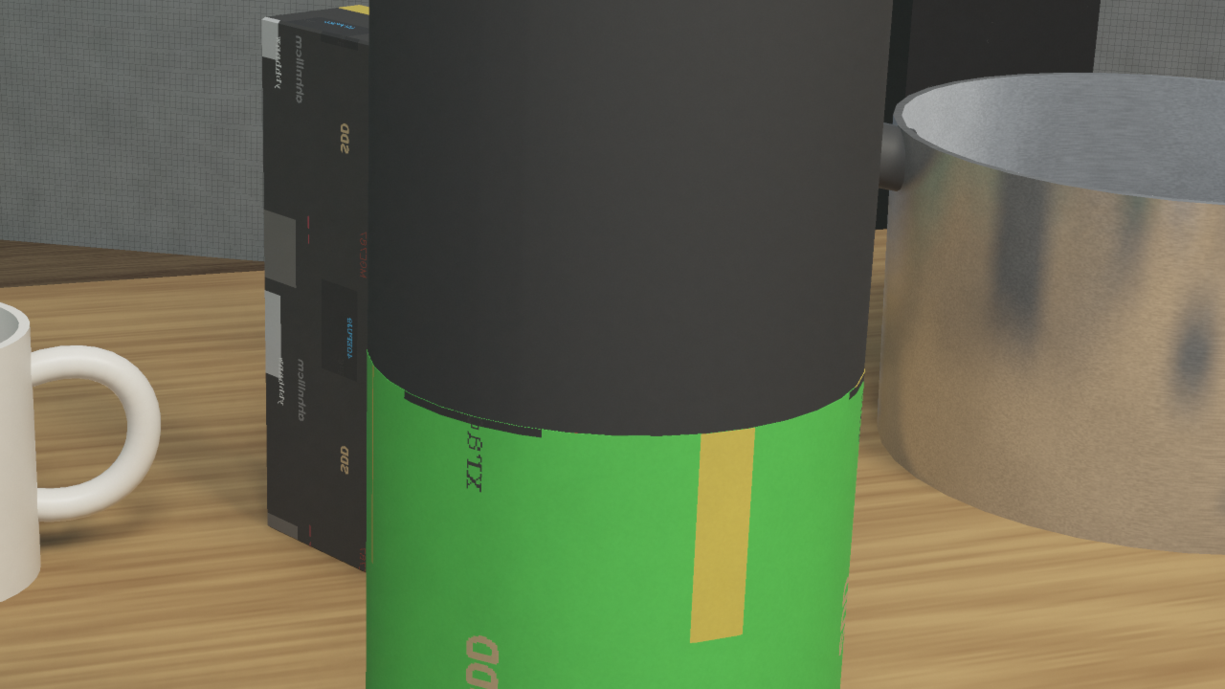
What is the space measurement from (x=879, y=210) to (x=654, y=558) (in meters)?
1.237

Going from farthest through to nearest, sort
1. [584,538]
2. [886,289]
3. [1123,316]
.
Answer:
[886,289], [1123,316], [584,538]

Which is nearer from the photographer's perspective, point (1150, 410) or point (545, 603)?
point (545, 603)

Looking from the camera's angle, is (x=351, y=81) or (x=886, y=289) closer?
(x=351, y=81)

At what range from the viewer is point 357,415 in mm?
662

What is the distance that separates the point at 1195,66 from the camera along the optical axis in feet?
10.663

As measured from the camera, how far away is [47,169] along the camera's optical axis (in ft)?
11.749

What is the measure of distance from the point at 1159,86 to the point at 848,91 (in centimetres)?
53.7

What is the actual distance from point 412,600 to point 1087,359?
37.1cm

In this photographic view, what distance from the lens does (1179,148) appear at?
0.867 m

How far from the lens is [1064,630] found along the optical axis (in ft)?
2.156

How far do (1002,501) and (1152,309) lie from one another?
86mm

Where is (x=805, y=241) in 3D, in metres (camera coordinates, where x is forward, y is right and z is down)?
(0.359, 0.031, -0.016)

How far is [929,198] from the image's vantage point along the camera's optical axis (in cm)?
73.8

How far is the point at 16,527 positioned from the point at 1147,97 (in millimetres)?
459

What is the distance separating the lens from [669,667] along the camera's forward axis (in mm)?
372

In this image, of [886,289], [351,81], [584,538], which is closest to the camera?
[584,538]

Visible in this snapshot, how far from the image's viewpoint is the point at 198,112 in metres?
3.511

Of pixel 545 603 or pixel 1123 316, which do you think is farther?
pixel 1123 316

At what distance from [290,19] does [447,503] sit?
0.313 m

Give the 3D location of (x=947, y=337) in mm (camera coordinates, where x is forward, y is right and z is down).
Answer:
(740, 110, -2)

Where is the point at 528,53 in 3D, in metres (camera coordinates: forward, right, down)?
(0.341, -0.013, -0.044)

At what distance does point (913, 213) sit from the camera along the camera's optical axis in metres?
0.751
